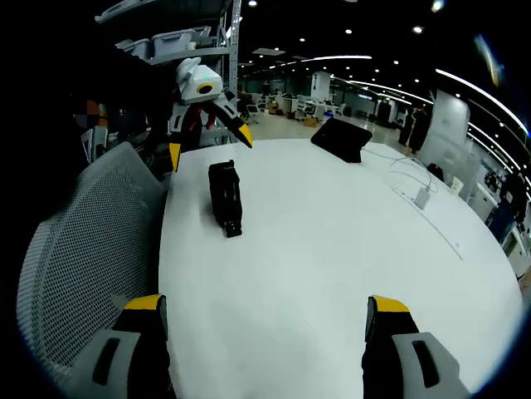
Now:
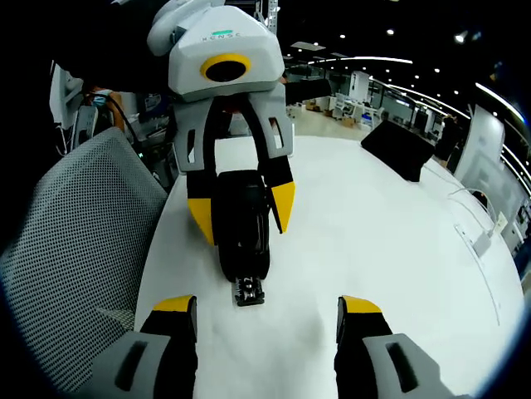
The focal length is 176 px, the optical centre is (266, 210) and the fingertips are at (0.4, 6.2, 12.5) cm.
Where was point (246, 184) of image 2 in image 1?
[223, 167]
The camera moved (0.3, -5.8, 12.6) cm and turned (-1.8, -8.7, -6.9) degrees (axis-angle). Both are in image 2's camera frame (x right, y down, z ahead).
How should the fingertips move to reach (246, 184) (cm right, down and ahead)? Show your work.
Match in image 1: (223, 167)
Lens distortion: too large to triangulate
Depth ~ 13.6 cm
Right of the camera = (x - centre x) * depth / focal length = (246 - 266) * 13.6 / 176 = -1.5 cm
Down from the camera = (y - centre y) * depth / focal length = (184 - 210) * 13.6 / 176 = -2.0 cm
Offset = (right, down, depth) - fingertips = (-1.5, -2.0, 13.6) - (0.4, 6.2, 12.5) = (-1.9, -8.2, 1.1) cm
Would closing now pinch that exact spot? no
